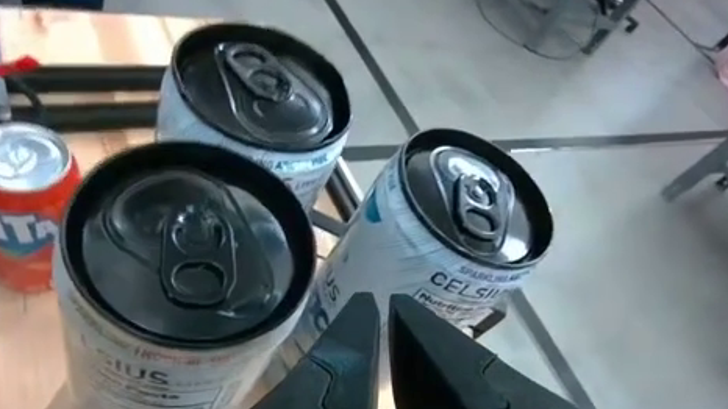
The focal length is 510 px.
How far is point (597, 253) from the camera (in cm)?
200.5
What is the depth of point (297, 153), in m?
0.136
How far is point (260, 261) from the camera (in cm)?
11.3
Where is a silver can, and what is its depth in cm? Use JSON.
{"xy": [183, 263], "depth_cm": 10.5}
